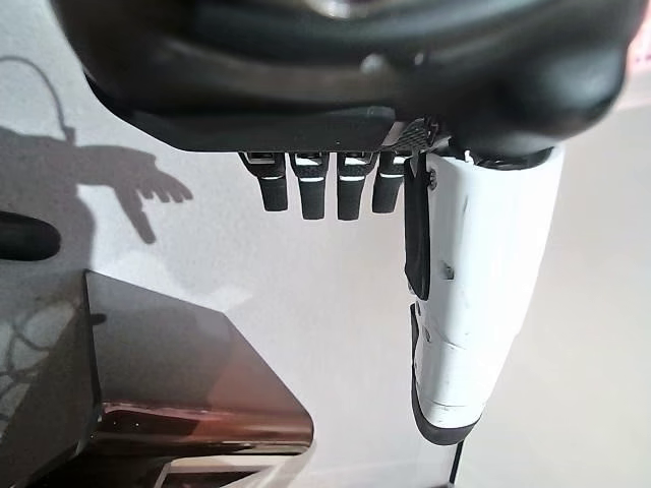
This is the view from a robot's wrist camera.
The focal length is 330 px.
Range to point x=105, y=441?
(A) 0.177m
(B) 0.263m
(B)
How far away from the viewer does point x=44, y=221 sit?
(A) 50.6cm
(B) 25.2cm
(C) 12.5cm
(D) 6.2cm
(A)
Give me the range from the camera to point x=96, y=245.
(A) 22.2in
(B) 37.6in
(A)
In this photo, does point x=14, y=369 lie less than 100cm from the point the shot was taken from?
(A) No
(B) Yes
(B)
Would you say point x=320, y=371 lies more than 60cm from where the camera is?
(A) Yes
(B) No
(A)
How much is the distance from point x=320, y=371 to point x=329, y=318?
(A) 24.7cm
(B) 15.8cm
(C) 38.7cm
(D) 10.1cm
(B)
